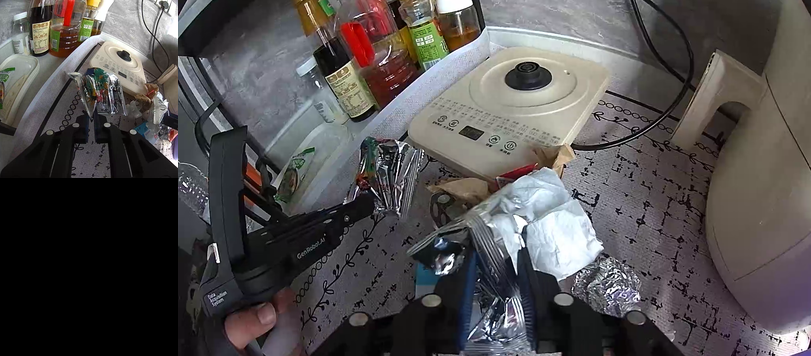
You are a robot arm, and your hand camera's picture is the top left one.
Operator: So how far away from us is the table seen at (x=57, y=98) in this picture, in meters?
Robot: The camera is 0.148 m from the table seen at (x=57, y=98).
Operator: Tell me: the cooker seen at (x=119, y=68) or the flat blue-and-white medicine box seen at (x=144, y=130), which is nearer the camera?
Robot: I'd say the flat blue-and-white medicine box.
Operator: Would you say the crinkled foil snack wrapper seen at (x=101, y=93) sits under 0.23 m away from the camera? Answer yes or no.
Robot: yes
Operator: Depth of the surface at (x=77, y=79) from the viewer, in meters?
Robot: That's 0.126 m.
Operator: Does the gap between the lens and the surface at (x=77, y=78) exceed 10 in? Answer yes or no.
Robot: no
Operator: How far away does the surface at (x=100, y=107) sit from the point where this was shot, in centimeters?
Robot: I'd estimate 11.4 cm.
